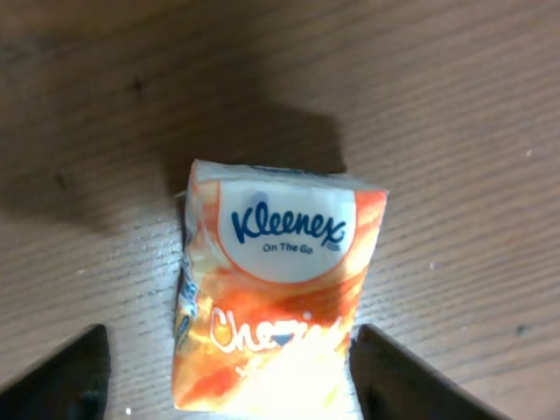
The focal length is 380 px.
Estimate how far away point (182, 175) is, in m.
0.120
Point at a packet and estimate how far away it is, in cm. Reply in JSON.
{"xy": [282, 223], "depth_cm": 9.1}
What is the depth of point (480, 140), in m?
0.124
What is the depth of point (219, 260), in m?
0.094
